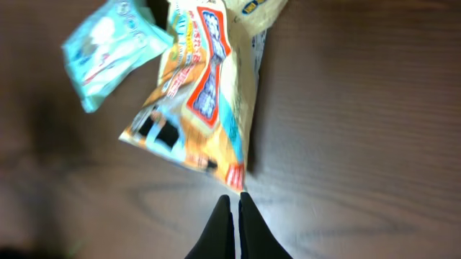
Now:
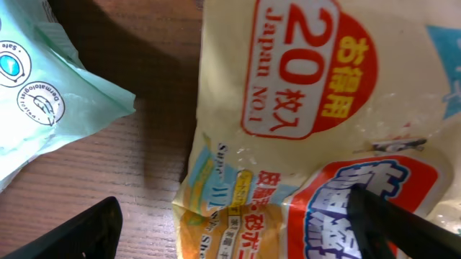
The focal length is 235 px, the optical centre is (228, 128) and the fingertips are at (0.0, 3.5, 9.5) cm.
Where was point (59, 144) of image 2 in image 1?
[146, 59]
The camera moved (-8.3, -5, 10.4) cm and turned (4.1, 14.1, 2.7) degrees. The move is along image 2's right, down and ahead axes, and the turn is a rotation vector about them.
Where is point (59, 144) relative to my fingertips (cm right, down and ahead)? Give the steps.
In image 1: (146, 59)
Lens distortion: small
Corrected for the turn = (146, 59) rotated by (-4.1, -14.1, -2.7) degrees = (73, 75)
Disparity in y = 75 - 144 = -69 px
Pixels from centre = 75 - 128 = -53 px
Depth = (focal length × move down - pixels from centre × move ahead) / disparity = (235 × (-5) - (-53) × 10.4) / (-69) = (-1175 - (-551.2)) / (-69) = -623.8 / (-69) = 9.0 cm
Right of the camera ≈ -6.6 cm
Down from the camera ≈ 0.7 cm
From the fingertips = (right, down, depth) - fingertips = (-6.6, 0.7, 9.0) - (0.0, 3.5, 9.5) = (-6.6, -2.8, -0.5) cm
Would the fingertips close on that exact spot? no
